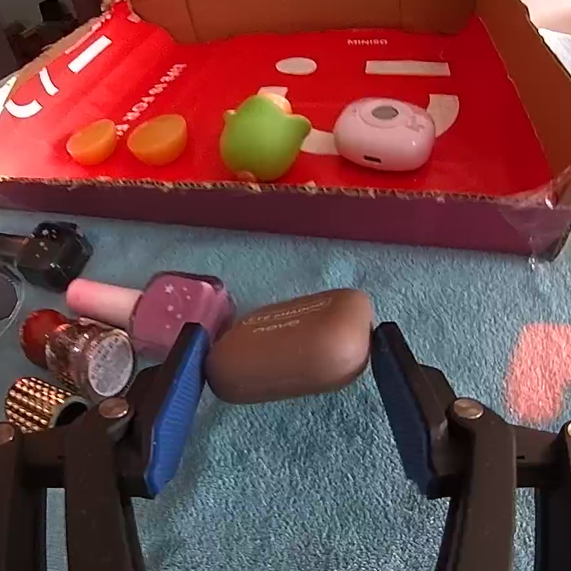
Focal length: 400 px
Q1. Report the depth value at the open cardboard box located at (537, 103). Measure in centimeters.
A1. Approx. 15.5 centimeters.

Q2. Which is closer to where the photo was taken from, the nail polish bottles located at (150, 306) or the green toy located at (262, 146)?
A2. The nail polish bottles.

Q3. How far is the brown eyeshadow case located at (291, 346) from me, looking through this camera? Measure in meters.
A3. Approx. 0.105 meters.

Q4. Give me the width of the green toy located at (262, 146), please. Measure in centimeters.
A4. Approx. 4.2 centimeters.

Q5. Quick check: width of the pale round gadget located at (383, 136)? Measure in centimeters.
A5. Approx. 5.1 centimeters.

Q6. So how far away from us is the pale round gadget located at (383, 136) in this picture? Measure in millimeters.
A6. Approx. 182 millimeters.

